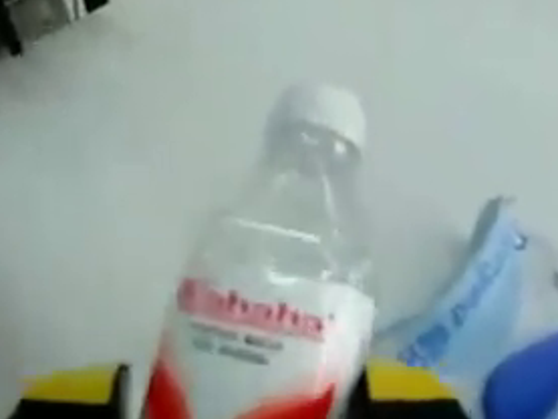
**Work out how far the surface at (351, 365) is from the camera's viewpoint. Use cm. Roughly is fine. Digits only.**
10

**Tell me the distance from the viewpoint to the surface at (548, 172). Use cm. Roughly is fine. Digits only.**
23

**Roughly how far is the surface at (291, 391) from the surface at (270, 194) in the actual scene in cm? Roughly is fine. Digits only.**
5

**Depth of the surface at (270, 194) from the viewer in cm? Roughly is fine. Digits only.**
10

